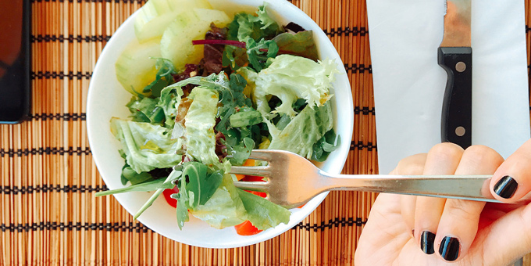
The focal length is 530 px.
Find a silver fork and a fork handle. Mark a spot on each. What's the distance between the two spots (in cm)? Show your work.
Silver fork: at (315, 180), depth ≈ 34.6 cm
Fork handle: at (415, 185), depth ≈ 31.3 cm
Difference across the image ≈ 5.6 cm
Depth difference = 34.6 - 31.3 = 3.3 cm
Straight-line distance = sqrt(difference across the image^2 + depth difference^2) = sqrt(5.6^2 + 3.3^2) = 6.5 cm
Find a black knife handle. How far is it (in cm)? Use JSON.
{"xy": [457, 95], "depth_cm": 41.8}
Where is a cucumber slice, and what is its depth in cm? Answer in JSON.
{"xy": [188, 34], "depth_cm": 39.1}
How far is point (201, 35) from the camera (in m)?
0.395
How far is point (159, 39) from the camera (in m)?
0.399
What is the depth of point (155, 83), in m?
0.404
